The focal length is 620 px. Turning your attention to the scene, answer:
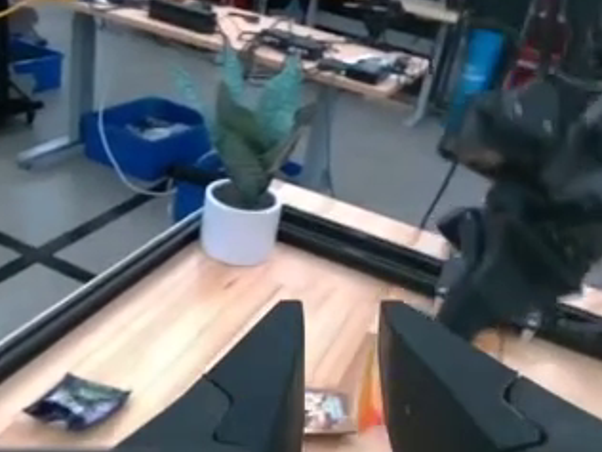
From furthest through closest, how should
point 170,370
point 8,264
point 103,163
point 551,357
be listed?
point 103,163
point 8,264
point 551,357
point 170,370

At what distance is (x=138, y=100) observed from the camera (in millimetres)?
3236

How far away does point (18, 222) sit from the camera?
235.8 cm

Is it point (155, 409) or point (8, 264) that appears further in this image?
point (8, 264)

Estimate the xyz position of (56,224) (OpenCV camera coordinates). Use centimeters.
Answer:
(-96.3, -0.8, 239.6)

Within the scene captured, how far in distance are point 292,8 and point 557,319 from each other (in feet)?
14.264

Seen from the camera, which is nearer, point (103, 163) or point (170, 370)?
point (170, 370)

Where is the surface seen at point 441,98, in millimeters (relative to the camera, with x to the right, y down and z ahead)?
(1011, -927, 4494)

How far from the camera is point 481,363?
7.9 centimetres

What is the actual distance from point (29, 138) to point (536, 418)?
3.342 metres

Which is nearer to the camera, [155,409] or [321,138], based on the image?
[155,409]

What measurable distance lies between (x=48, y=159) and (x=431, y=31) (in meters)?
2.758

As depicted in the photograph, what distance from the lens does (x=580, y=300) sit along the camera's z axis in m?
0.830

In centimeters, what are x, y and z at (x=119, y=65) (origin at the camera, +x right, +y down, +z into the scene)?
(-116.8, -102.5, 391.5)

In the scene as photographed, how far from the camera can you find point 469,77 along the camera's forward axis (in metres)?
4.336

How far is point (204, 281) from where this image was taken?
711 mm

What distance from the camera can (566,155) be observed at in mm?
342

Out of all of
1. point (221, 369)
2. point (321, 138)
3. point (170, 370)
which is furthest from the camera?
point (321, 138)

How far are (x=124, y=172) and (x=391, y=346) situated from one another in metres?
2.878

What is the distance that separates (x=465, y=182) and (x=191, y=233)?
3050 millimetres

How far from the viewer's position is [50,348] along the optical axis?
0.565 m

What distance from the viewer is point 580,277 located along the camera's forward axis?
33.2 cm

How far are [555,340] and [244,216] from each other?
39.7cm
